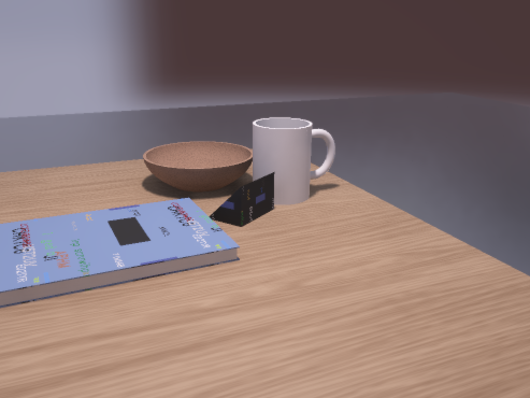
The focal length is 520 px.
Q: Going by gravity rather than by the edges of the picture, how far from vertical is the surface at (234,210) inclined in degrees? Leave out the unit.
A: 0
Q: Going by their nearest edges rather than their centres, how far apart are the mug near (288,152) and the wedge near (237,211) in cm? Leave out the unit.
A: 1
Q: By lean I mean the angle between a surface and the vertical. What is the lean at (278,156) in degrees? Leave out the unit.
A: 0
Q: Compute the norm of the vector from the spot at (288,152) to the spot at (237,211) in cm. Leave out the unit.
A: 9
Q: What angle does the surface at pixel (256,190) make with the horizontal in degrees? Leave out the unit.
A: 90
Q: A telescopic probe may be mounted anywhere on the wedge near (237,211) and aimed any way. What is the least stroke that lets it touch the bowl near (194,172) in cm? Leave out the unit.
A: 3
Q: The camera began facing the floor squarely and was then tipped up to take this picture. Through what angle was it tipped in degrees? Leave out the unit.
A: 71
